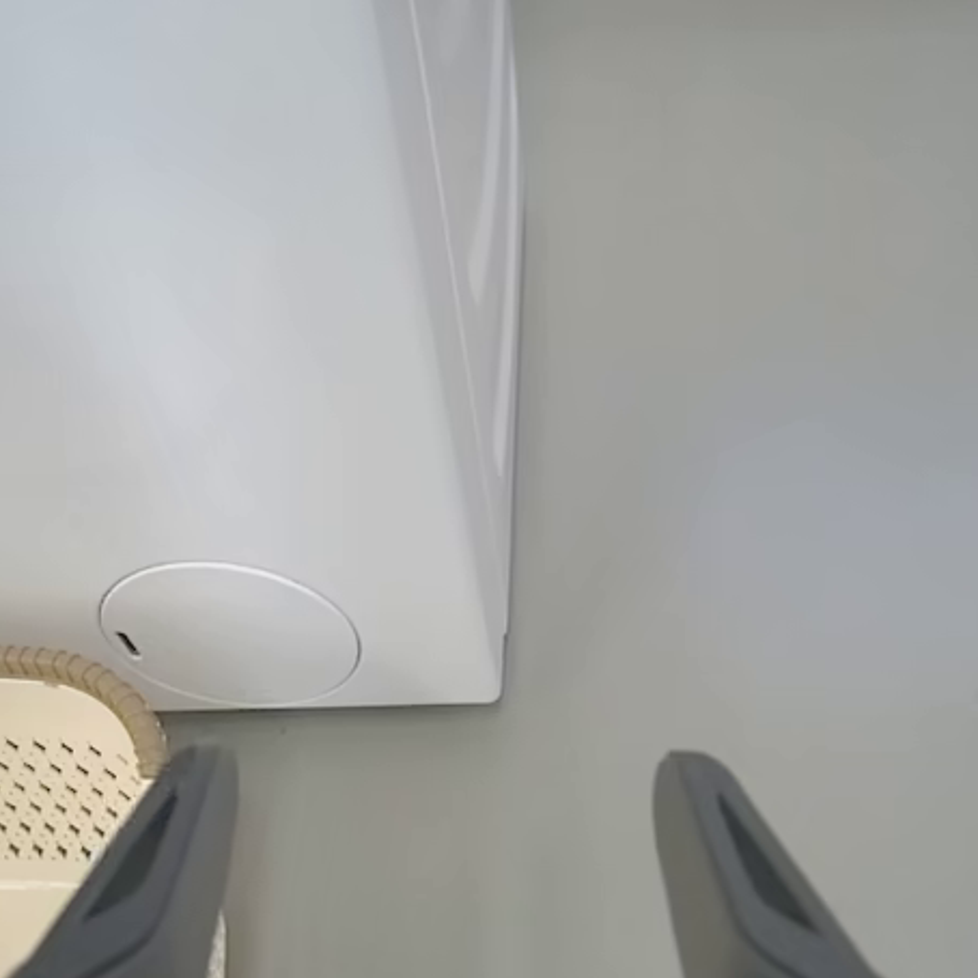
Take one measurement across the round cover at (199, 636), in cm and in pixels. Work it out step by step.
Actual size ~ 10.1 cm
Edges: (104, 636), (358, 636)
Apparent size = 358 - 104 = 254 px
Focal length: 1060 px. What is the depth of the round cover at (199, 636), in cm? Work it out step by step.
Depth = focal length * actual size / apparent size = 1060 * 10.1 / 254 = 42.1 cm
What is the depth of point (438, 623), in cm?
39.8
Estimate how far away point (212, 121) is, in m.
0.241
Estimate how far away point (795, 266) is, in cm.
58.1
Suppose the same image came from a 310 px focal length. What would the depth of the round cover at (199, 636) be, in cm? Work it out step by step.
Depth = focal length * actual size / apparent size = 310 * 10.1 / 254 = 12.3 cm
